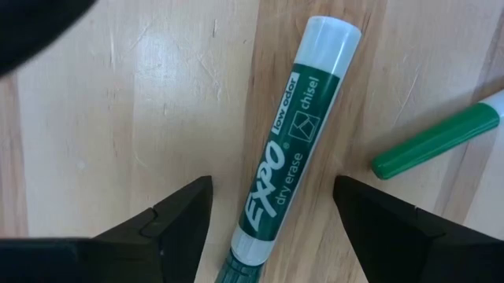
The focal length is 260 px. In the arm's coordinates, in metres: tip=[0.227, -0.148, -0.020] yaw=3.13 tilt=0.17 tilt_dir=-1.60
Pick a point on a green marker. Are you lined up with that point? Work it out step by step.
Green marker: pixel (291, 141)
Going straight down, the gripper lands at: (277, 188)
Offset right in the picture ≈ 0.003 m
Offset up in the picture ≈ 0.023 m
Picture right, in the arm's axes = (cos(yaw), sin(yaw)) = (cos(3.13), sin(3.13)) = (-1.000, 0.012)
Picture up, in the arm's axes = (-sin(yaw), cos(yaw)) = (-0.012, -1.000)
Move = offset right × picture right + offset up × picture up = 0.003 × (-1.000, 0.012) + 0.023 × (-0.012, -1.000) = (-0.003, -0.023) m
Goal = tip + move = (0.227, -0.148) + (-0.003, -0.023) = (0.224, -0.171) m
Length of the move = √((-0.003)² + (-0.023)²) = 0.023 m
Lined up (within 0.02 m)? 0.023 ≥ 0.02, so no
